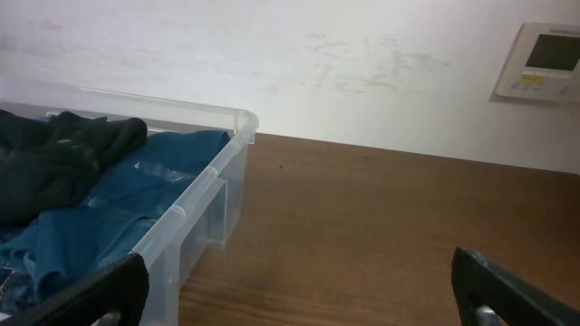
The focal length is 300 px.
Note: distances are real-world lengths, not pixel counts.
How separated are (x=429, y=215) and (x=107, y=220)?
16.21 inches

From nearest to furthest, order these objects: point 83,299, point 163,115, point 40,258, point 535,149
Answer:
point 83,299
point 40,258
point 163,115
point 535,149

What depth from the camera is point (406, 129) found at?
24.15 inches

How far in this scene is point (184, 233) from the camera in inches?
7.34

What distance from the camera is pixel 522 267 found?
1.189 ft

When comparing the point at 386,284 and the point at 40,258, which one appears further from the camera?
the point at 386,284

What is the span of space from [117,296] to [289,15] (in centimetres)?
55.0

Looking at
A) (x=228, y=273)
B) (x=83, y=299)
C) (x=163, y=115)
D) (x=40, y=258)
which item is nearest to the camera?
(x=83, y=299)

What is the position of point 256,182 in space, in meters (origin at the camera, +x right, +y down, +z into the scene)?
(-0.050, 0.033, 0.472)

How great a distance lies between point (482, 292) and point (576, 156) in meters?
0.77

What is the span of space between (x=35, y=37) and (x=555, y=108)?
41.38 inches

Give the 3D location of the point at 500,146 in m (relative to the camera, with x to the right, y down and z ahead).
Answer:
(0.447, -0.033, 0.611)

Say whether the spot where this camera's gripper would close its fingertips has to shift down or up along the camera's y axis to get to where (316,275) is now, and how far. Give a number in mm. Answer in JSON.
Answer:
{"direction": "down", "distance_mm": 88}

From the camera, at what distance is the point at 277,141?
0.61m

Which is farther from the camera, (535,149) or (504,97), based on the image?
(535,149)

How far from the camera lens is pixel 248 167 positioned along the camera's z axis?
0.51m

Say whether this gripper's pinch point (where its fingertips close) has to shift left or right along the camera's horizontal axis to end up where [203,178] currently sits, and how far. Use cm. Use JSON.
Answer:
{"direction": "left", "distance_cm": 6.2}

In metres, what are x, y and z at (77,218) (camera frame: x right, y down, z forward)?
(-0.159, 0.043, 0.221)

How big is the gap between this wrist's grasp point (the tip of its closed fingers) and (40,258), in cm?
17.2

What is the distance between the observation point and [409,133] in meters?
0.62

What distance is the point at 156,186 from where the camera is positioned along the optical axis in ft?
0.91

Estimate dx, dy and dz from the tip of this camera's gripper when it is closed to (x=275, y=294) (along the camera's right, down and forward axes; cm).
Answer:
(-1.2, 9.7, 19.7)

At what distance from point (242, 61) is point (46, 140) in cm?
38.0

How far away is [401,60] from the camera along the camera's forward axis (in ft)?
1.80

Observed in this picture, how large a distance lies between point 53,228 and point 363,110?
53.4cm

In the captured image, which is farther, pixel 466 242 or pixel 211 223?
pixel 466 242

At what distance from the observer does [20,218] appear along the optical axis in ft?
0.70
